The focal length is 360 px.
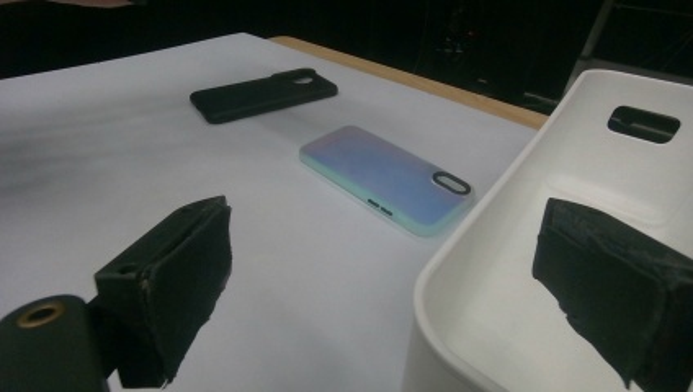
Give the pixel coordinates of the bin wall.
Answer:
[456,301]

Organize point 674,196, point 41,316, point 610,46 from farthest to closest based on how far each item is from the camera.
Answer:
point 610,46 > point 674,196 > point 41,316

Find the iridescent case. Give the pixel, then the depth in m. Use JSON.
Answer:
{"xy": [389, 178], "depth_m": 0.293}

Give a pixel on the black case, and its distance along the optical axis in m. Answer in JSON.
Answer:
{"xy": [262, 93], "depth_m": 0.414}

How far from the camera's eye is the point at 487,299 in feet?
0.687

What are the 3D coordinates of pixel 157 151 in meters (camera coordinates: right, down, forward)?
(-0.174, -0.041, 0.328)

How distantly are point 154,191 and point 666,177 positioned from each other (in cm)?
39.0

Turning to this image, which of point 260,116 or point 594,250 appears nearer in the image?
point 594,250

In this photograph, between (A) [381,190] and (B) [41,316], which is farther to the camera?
(A) [381,190]

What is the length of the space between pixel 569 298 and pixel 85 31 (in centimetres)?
120.0

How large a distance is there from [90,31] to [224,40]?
0.579 meters

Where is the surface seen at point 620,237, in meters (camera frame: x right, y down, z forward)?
(0.054, 0.008, 0.069)

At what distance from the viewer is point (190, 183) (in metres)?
0.291

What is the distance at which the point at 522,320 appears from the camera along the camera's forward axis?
0.199m

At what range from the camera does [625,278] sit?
0.064 metres

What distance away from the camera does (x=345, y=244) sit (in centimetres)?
24.3

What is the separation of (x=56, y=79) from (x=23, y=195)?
0.873ft

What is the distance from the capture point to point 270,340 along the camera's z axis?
187mm

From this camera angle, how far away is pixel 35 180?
28.8cm

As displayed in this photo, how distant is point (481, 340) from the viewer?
0.622 ft
